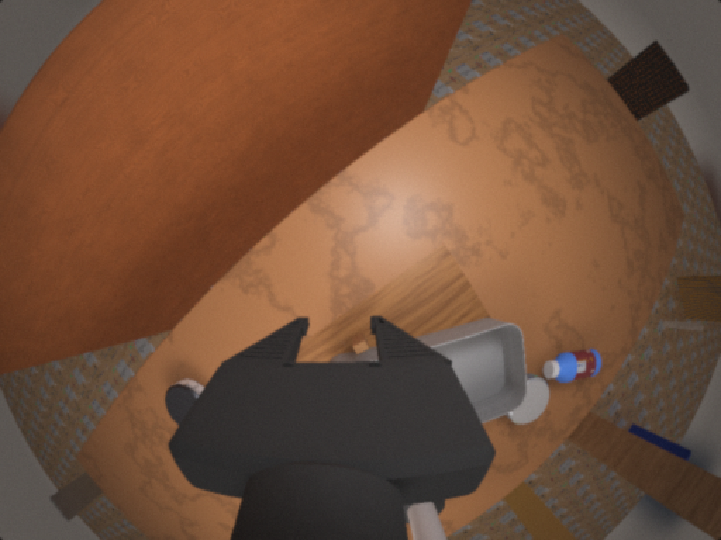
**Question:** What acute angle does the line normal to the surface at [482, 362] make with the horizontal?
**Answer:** Approximately 90°.

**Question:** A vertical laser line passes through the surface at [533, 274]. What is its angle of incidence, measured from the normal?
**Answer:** Approximately 0°.

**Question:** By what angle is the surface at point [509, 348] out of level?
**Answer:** Approximately 89°.

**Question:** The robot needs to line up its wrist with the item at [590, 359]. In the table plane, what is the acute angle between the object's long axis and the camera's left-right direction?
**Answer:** Approximately 3°.

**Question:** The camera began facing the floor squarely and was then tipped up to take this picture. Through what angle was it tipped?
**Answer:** Approximately 3°.

